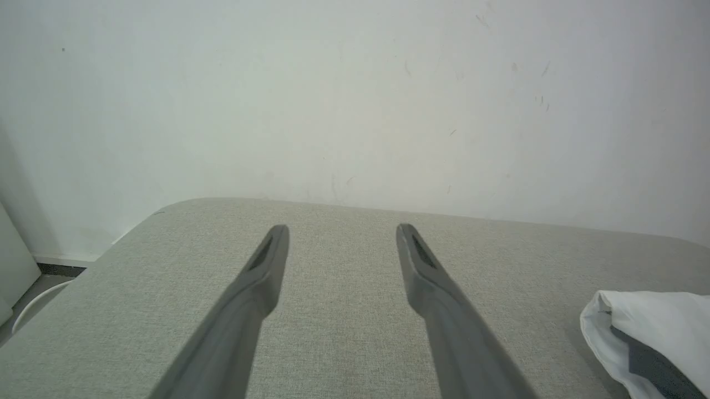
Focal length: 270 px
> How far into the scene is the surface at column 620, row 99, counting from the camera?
542 millimeters
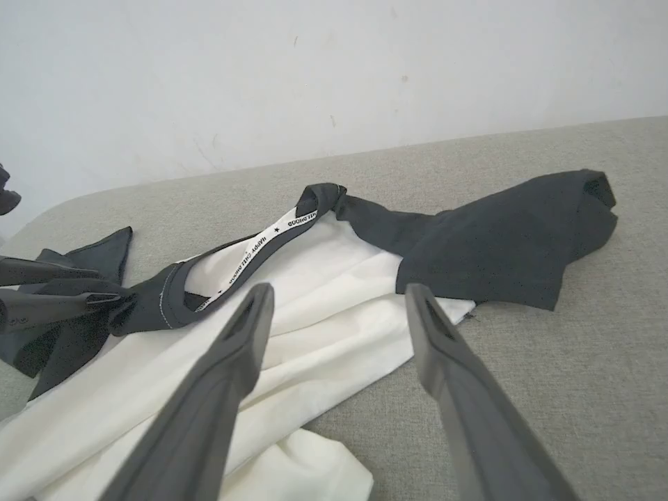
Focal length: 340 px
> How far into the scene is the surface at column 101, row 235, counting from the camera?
445 millimeters
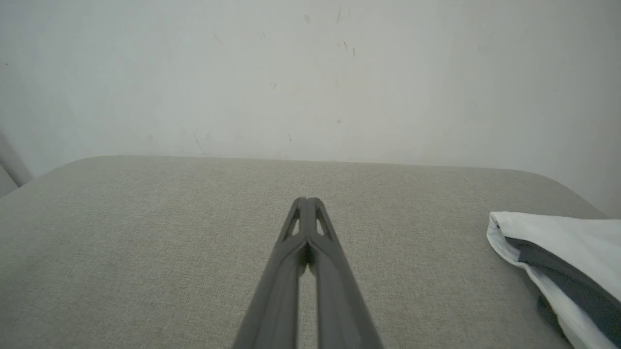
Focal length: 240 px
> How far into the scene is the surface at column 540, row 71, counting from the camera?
485 millimeters
